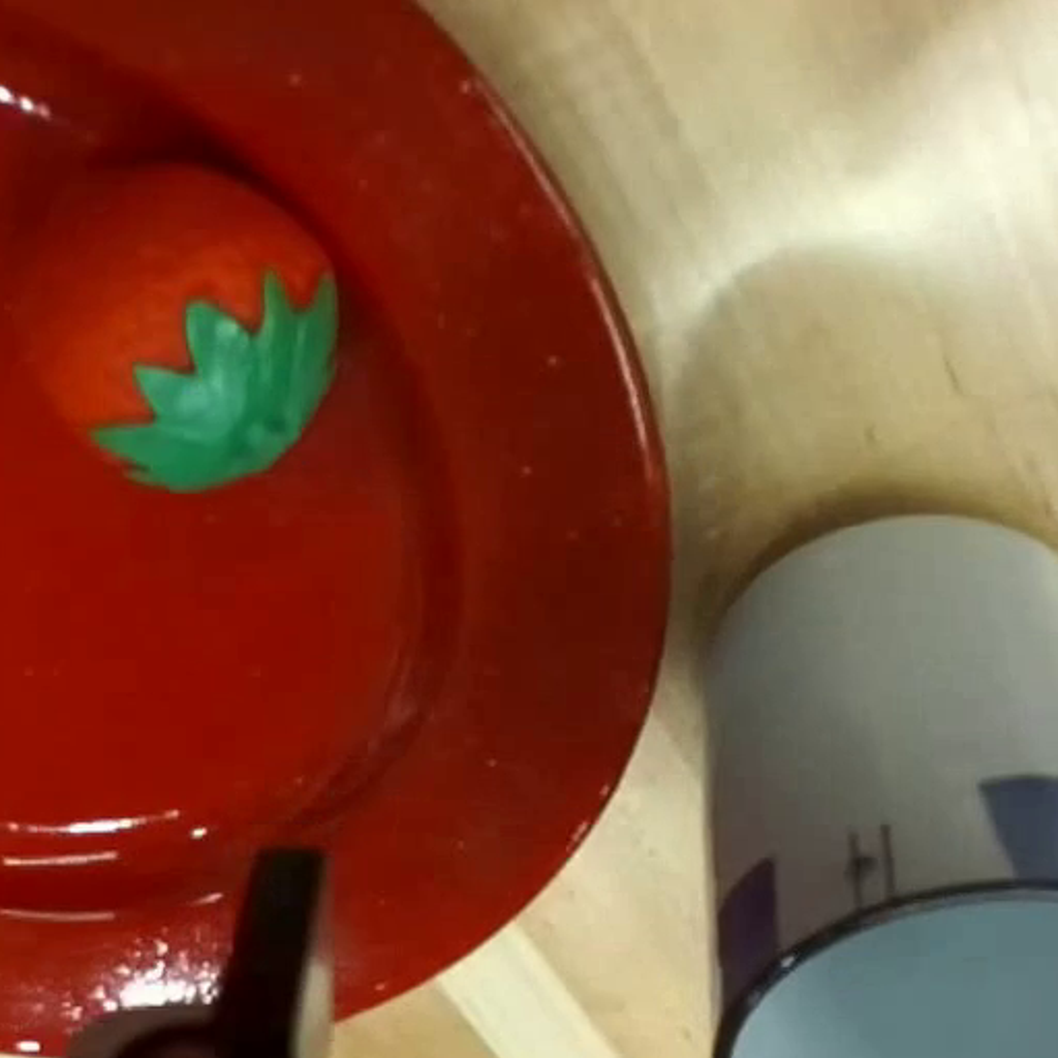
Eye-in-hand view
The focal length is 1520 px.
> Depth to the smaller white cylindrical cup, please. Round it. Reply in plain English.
It's 21 cm away.
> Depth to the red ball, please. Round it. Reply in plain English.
It's 20 cm away.
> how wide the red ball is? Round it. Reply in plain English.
Approximately 4 cm.
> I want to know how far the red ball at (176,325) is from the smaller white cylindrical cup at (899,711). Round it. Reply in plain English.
About 11 cm, straight-line.
